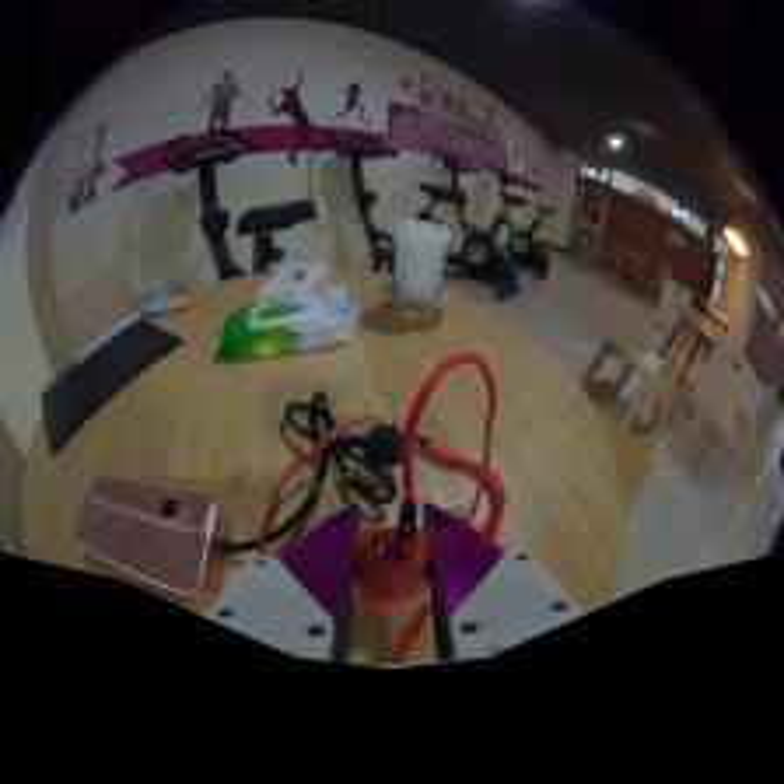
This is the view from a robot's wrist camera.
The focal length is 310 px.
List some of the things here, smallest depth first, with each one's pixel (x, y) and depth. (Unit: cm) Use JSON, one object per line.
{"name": "black power cord", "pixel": [379, 449], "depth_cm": 22.8}
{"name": "green wet wipes pack", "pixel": [267, 327], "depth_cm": 37.8}
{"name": "white plastic cup", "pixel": [421, 246], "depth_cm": 40.2}
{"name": "orange marker", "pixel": [180, 302], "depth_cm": 50.2}
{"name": "exercise bike", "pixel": [358, 148], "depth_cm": 152.0}
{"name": "exercise bike", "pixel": [481, 257], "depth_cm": 285.1}
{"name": "exercise bike", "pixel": [523, 246], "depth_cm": 358.2}

